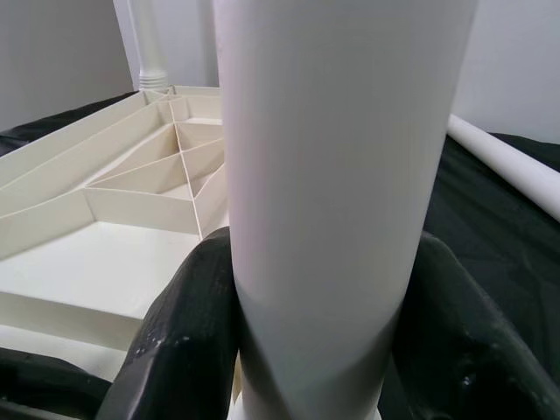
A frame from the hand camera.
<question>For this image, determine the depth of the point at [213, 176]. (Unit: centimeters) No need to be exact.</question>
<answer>28</answer>
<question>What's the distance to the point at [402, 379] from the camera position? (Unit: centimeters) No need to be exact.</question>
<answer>7</answer>
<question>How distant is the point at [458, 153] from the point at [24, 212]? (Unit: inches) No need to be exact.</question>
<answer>18</answer>
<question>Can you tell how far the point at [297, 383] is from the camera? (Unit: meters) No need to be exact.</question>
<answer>0.07</answer>
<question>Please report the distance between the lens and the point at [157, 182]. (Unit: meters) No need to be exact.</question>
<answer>0.30</answer>
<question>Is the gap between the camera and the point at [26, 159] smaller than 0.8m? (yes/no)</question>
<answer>yes</answer>
